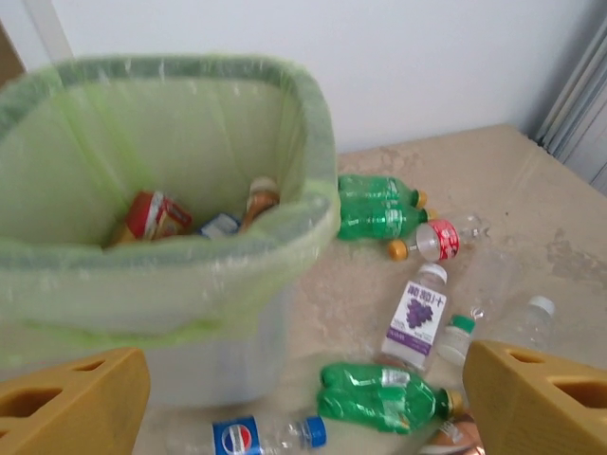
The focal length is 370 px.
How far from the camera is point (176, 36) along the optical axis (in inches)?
20.77

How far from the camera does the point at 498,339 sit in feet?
1.48

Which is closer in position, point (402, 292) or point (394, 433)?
point (394, 433)

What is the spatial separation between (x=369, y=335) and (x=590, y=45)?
0.72 meters

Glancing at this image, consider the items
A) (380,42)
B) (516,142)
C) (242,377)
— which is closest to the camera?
(242,377)

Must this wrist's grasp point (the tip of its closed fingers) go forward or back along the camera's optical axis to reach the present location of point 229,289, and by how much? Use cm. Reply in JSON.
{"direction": "forward", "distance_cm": 9.9}

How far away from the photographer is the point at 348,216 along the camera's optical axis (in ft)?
1.87

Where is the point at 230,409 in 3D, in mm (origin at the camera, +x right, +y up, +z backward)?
(-79, -210, -420)

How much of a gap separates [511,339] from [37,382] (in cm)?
50.1

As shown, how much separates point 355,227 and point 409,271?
0.347ft

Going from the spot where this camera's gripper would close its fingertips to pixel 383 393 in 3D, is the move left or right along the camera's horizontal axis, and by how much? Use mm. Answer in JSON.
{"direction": "right", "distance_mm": 90}

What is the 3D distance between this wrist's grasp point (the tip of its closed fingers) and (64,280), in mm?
144

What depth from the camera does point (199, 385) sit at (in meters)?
0.35

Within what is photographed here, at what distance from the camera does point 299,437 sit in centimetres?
40.1

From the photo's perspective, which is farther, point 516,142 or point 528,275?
point 516,142

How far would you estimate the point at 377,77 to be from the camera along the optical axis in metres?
0.68

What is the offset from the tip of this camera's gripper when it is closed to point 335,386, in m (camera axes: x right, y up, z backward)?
(0.038, -0.140, -0.305)

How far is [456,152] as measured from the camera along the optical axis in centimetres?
78.0

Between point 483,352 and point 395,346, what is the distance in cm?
37.9

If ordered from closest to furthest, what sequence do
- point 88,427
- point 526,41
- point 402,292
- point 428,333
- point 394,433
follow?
point 88,427
point 394,433
point 428,333
point 402,292
point 526,41

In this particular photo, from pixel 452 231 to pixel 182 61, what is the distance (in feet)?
1.37

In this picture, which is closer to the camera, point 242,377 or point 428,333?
point 242,377

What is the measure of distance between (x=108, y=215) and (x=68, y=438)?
15.06 inches

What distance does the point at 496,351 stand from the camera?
0.08m

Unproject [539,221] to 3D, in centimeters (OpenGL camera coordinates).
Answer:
(42.1, 0.7, -64.4)

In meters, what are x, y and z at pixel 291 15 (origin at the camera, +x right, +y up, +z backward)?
(-0.012, 0.317, -0.555)

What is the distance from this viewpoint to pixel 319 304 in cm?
51.7
